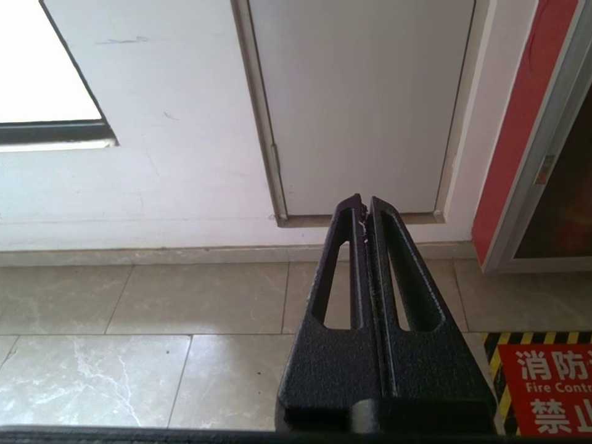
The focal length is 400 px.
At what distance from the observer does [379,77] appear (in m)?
0.994

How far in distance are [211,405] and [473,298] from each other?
890mm

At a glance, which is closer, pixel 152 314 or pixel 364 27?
pixel 364 27

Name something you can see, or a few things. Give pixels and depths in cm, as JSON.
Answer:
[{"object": "tiled floor", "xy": [118, 345], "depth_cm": 134.3}]

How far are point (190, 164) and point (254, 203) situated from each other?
229 millimetres

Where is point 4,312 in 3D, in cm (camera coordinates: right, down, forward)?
(-103.3, 32.2, 149.3)

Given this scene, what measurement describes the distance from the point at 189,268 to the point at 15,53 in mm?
810

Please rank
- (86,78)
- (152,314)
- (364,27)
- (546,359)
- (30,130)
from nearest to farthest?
(364,27) < (86,78) < (546,359) < (30,130) < (152,314)

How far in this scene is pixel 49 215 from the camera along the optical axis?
1419 millimetres

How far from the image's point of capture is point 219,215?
1355mm

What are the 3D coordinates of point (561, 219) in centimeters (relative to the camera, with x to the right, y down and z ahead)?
(70.7, -0.8, 100.9)

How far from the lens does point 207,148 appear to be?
115.7 cm

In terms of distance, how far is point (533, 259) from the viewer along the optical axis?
3.700 feet

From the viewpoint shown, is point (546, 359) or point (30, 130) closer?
point (546, 359)

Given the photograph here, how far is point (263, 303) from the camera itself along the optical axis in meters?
1.382

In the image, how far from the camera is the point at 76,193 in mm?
1328

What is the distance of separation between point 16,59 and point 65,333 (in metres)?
0.856

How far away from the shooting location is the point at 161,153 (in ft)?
3.876
